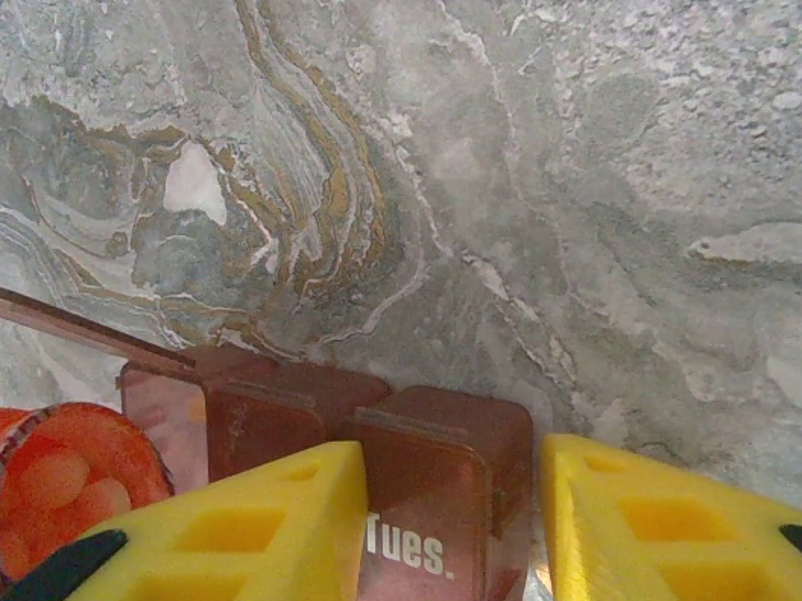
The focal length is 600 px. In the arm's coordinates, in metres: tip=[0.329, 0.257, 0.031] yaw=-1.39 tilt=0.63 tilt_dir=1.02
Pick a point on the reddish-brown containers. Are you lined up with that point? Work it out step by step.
Reddish-brown containers: pixel (445, 454)
Spot straight below the gripper: (453, 466)
Error right in the image ≈ 0.001 m
Error up in the image ≈ 0.004 m
Image right, in the arm's axes = (cos(yaw), sin(yaw)) = (cos(-1.39), sin(-1.39)) = (0.180, -0.984)
Image up, in the arm's axes = (-sin(yaw), cos(yaw)) = (0.984, 0.180)
Move = error right × image right + error up × image up = 0.001 × (0.180, -0.984) + 0.004 × (0.984, 0.180) = (0.004, 0.000) m
Goal = tip + move = (0.329, 0.257) + (0.004, 0.000) = (0.333, 0.257) m
Distance to move = √(0.004² + 0.000²) = 0.004 m
Lined up (within 0.02 m)? 0.004 < 0.02, so yes
